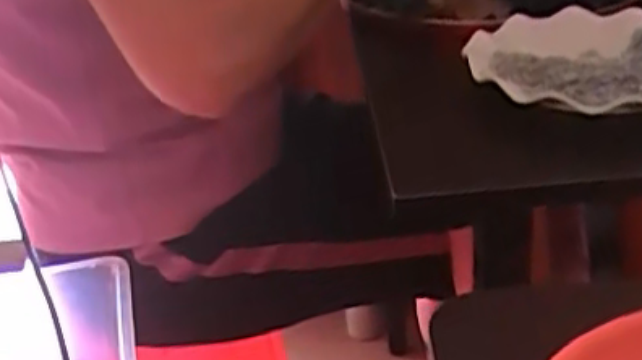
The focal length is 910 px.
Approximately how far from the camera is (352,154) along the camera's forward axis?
46.09 inches

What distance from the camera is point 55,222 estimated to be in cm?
84.9

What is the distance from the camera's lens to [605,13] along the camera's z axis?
0.727m

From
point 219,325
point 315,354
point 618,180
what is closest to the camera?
point 618,180

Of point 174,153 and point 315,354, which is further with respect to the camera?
point 315,354

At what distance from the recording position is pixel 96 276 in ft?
2.561

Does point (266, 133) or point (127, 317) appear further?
point (266, 133)

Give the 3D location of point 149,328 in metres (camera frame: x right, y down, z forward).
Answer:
(-0.164, 0.142, 0.878)

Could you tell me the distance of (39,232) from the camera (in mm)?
856

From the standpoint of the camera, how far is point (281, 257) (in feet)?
2.926

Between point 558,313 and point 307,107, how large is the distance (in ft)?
2.136

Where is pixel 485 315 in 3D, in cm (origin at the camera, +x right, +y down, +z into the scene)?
(7.6, 6.3, 42.1)

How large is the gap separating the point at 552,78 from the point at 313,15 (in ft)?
0.597

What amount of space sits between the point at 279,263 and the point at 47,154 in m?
0.242

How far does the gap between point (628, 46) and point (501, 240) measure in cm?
22.9

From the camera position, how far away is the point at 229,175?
32.21 inches

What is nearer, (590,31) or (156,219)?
(590,31)

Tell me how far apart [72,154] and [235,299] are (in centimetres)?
21.6

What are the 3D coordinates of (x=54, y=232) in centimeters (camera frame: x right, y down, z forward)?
(-24.9, 4.9, 85.6)

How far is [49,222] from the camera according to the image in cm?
84.9

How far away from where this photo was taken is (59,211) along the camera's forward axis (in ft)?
2.734

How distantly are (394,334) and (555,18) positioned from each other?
1.007 metres

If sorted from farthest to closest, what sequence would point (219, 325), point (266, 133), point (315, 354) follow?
1. point (315, 354)
2. point (219, 325)
3. point (266, 133)
